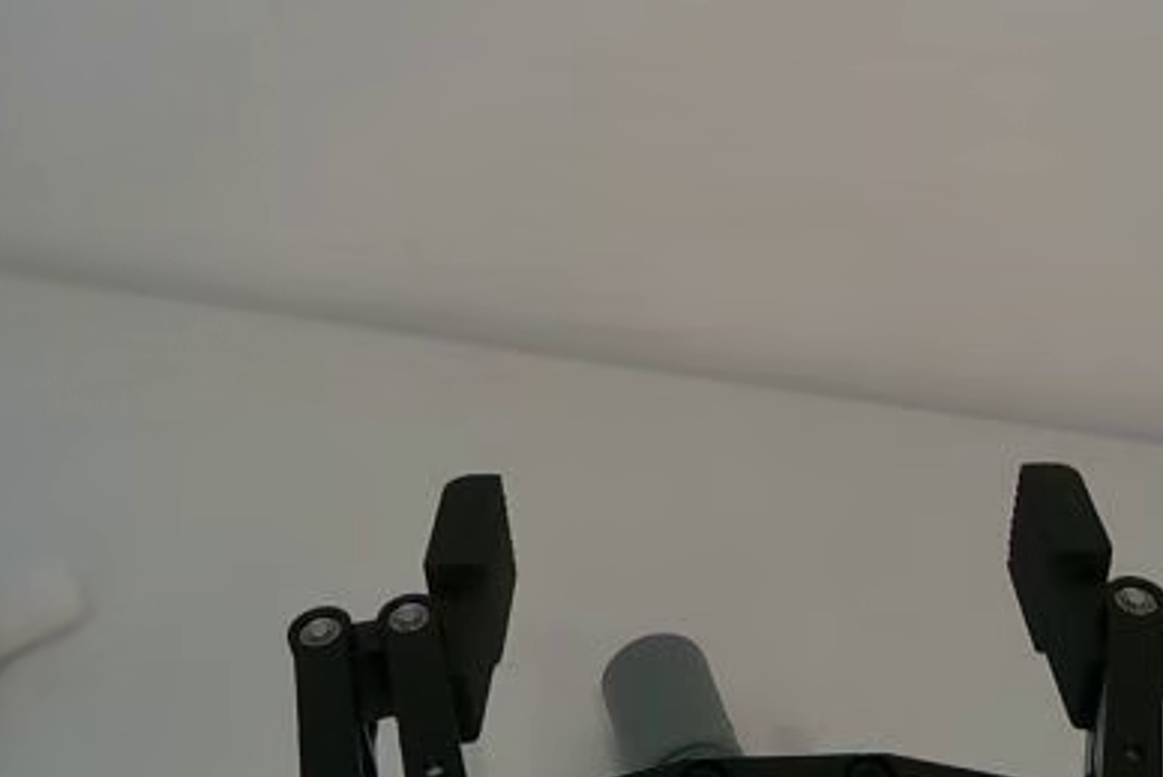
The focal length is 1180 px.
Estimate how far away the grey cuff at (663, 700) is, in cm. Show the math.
Physical size: about 2.6 cm
Edges: (607, 711), (716, 690)
Size in the image = sqrt((716 - 607)^2 + (711 - 690)^2) = 111 px
Depth = focal length * physical size / size in the image = 1180 * 2.6 / 111 = 27.6 cm
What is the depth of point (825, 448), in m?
0.403
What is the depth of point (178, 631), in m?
0.321
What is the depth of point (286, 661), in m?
0.314
